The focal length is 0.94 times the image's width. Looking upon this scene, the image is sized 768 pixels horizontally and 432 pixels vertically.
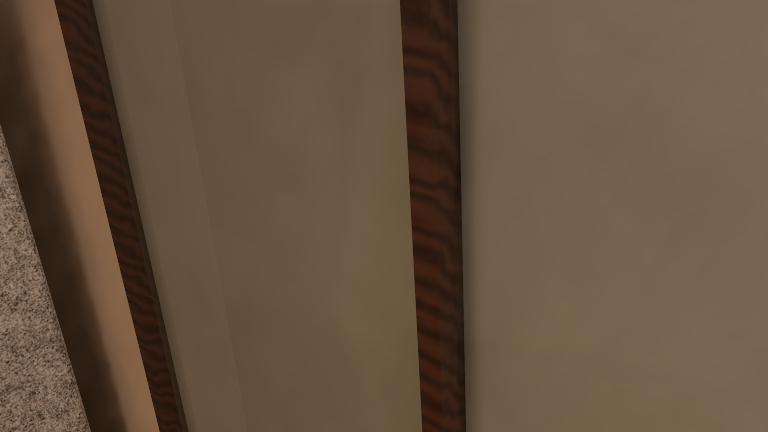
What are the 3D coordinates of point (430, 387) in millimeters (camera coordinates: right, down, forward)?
(83, 308, 1302)

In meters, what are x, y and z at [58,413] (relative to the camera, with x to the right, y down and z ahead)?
(-1.067, 0.647, 2.379)

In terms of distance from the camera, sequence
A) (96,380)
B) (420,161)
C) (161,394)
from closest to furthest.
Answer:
(420,161), (161,394), (96,380)

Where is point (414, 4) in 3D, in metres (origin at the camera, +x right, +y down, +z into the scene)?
(0.043, -0.298, 1.023)

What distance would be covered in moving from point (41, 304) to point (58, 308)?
54.5 centimetres

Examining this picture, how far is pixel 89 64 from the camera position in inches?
70.75

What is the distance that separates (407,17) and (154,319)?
55.85 inches

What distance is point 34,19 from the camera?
201.6cm

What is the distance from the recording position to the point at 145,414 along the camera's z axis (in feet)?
8.301

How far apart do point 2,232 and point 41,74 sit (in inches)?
18.62

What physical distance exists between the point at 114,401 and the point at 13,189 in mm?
977

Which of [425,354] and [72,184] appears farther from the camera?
[72,184]

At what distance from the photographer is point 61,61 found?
78.56 inches

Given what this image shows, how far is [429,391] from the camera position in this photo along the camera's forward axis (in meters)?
1.308

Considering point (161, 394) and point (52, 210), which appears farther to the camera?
point (52, 210)

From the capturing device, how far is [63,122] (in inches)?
83.80

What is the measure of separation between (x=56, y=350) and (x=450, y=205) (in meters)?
1.692

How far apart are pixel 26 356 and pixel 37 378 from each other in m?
0.091

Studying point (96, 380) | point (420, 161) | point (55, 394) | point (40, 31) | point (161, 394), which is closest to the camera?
point (420, 161)

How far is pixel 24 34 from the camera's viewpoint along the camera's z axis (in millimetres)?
2095

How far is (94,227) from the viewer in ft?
7.380

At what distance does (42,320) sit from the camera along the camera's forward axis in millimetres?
2262

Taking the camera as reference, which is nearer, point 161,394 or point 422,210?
point 422,210
